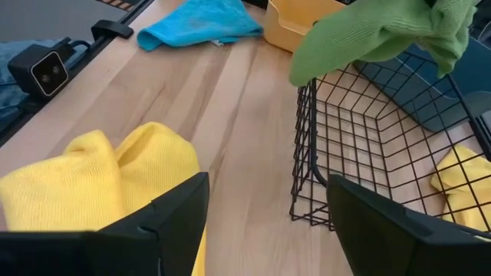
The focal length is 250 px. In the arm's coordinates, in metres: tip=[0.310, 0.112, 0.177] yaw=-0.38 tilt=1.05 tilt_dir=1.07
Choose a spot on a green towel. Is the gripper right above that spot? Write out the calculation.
Green towel: at (372, 30)
Spot straight below the gripper: (220, 268)
Error right in the picture ~ 0.091 m
Error up in the picture ~ 0.143 m
Picture right, in the arm's axes = (cos(yaw), sin(yaw)) = (cos(-0.38), sin(-0.38)) = (0.929, -0.371)
Picture up, in the arm's axes = (-sin(yaw), cos(yaw)) = (0.371, 0.929)
Move = error right * picture right + error up * picture up = 0.091 * (0.929, -0.371) + 0.143 * (0.371, 0.929) = (0.138, 0.099) m
Target = tip + move = (0.310, 0.112) + (0.138, 0.099) = (0.448, 0.211) m
Length of the move = sqrt(0.138**2 + 0.099**2) = 0.170 m
Lined up (within 0.02 m)? 0.170 >= 0.02, so no
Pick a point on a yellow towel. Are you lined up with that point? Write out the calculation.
Yellow towel: at (74, 192)
Spot straight below the gripper: (220, 268)
Error right in the picture ~ -0.136 m
Error up in the picture ~ 0.042 m
Picture right, in the arm's axes = (cos(yaw), sin(yaw)) = (cos(-0.38), sin(-0.38)) = (0.929, -0.371)
Picture up, in the arm's axes = (-sin(yaw), cos(yaw)) = (0.371, 0.929)
Move = error right * picture right + error up * picture up = -0.136 * (0.929, -0.371) + 0.042 * (0.371, 0.929) = (-0.111, 0.089) m
Target = tip + move = (0.310, 0.112) + (-0.111, 0.089) = (0.199, 0.201) m
Length of the move = sqrt((-0.111)**2 + 0.089**2) = 0.142 m
Lined up (within 0.02 m)? 0.142 >= 0.02, so no
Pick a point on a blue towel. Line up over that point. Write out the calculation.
Blue towel: at (205, 20)
Spot straight below the gripper: (220, 268)
Error right in the picture ~ -0.062 m
Error up in the picture ~ 0.405 m
Picture right, in the arm's axes = (cos(yaw), sin(yaw)) = (cos(-0.38), sin(-0.38)) = (0.929, -0.371)
Picture up, in the arm's axes = (-sin(yaw), cos(yaw)) = (0.371, 0.929)
Move = error right * picture right + error up * picture up = -0.062 * (0.929, -0.371) + 0.405 * (0.371, 0.929) = (0.093, 0.399) m
Target = tip + move = (0.310, 0.112) + (0.093, 0.399) = (0.403, 0.511) m
Length of the move = sqrt(0.093**2 + 0.399**2) = 0.410 m
Lined up already (within 0.02 m)? 0.410 >= 0.02, so no
